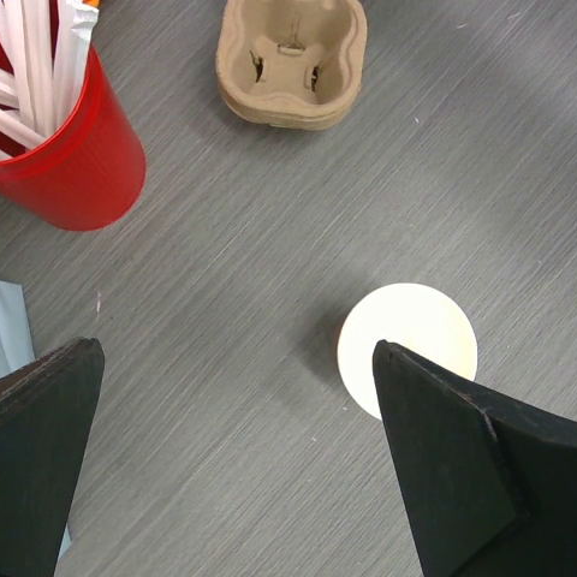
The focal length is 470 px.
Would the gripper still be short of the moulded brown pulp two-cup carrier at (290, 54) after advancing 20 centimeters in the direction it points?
Yes.
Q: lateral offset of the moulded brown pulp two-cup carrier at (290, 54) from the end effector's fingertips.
About 0.040 meters right, I think.
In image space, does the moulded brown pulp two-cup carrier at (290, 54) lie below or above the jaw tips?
In the image, the moulded brown pulp two-cup carrier at (290, 54) is above the jaw tips.
